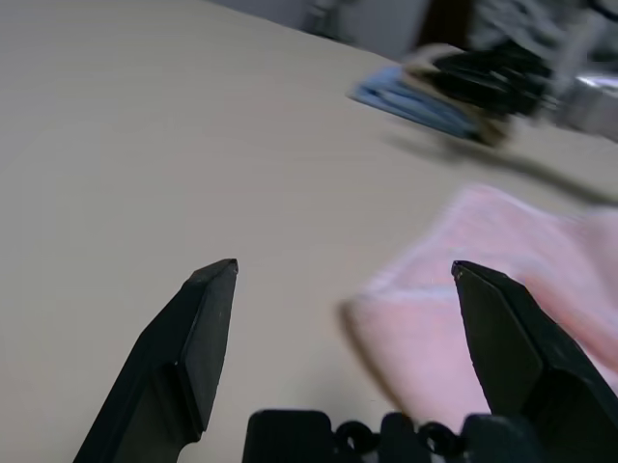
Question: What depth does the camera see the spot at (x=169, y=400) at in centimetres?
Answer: 7.6

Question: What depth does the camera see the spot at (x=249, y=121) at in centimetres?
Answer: 43.4

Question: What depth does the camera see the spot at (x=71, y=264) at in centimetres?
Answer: 22.2

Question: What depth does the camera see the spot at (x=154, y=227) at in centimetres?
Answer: 26.0

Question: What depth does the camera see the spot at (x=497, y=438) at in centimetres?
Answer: 5.7

